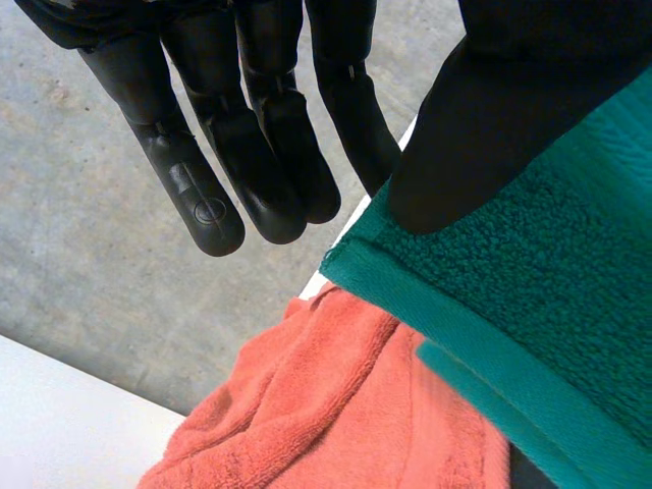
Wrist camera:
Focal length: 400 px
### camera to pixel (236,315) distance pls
about 60.1 centimeters

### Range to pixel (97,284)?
about 55.5 centimeters

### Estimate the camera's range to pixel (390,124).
about 58.9 centimeters

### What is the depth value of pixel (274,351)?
about 39.9 centimeters

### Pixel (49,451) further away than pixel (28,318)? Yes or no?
no

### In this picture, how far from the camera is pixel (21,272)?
about 53.4 centimeters

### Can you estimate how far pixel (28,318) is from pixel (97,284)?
about 10.3 centimeters

